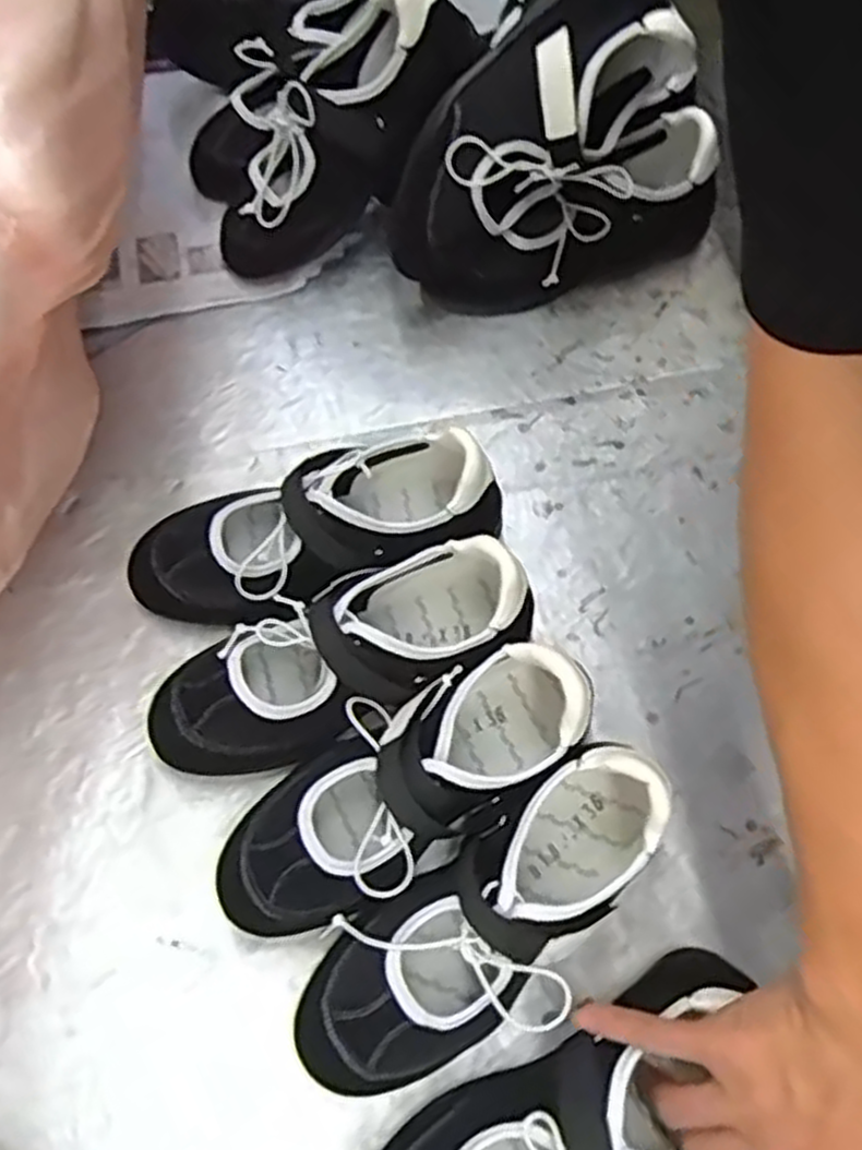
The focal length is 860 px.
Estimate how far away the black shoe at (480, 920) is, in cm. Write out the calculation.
Opposite edges: (303, 1066), (669, 804)
Real size across the view ≈ 23.5 cm
Apparent size = sqrt((669 - 303)^2 + (1066 - 804)^2) = 450 px
Distance = focal length * real size / apparent size = 860 * 23.5 / 450 = 44.9 cm
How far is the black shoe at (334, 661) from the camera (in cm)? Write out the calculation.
Opposite edges: (154, 752), (523, 568)
Real size across the view ≈ 24.0 cm
Apparent size = sqrt((523 - 154)^2 + (752 - 568)^2) = 412 px
Distance = focal length * real size / apparent size = 860 * 24.0 / 412 = 50.1 cm
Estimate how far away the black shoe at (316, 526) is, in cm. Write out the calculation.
Opposite edges: (130, 589), (491, 464)
Real size across the view ≈ 23.8 cm
Apparent size = sqrt((491 - 130)^2 + (589 - 464)^2) = 382 px
Distance = focal length * real size / apparent size = 860 * 23.8 / 382 = 53.6 cm
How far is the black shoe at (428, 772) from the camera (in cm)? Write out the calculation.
Opposite edges: (229, 922), (563, 653)
Real size across the view ≈ 23.8 cm
Apparent size = sqrt((563 - 229)^2 + (922 - 653)^2) = 429 px
Distance = focal length * real size / apparent size = 860 * 23.8 / 429 = 47.7 cm
